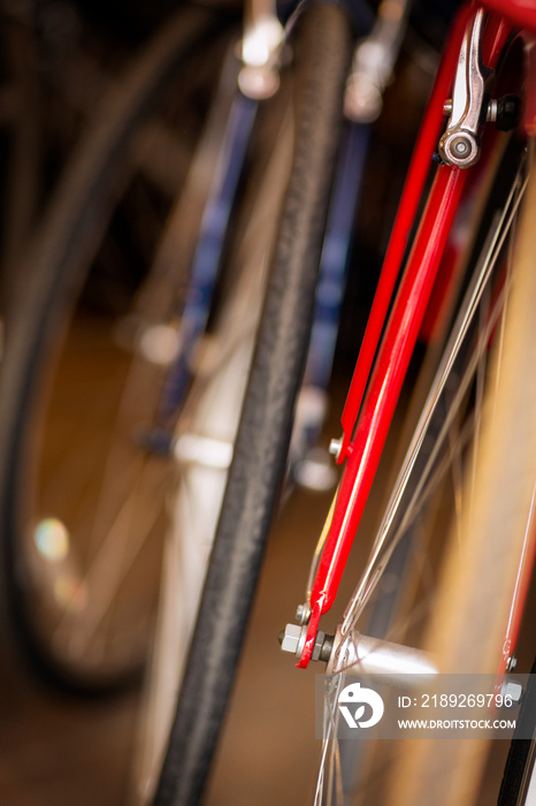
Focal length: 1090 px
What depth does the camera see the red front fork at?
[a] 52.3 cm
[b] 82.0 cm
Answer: [a] 52.3 cm
